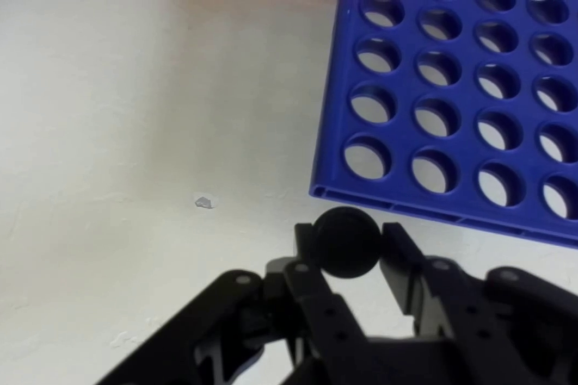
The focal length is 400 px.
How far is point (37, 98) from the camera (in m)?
0.315
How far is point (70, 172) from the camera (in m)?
0.303
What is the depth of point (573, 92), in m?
0.224
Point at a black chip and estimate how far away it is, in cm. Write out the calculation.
Pixel: (347, 244)
Endpoints: (344, 278), (348, 207)
Span in pixels = √((348 - 344)² + (278 - 207)²) = 71 px
True span ≈ 3.0 cm
Depth = focal length · true span / span in pixels = 400 · 3.0 / 71 = 16.9 cm
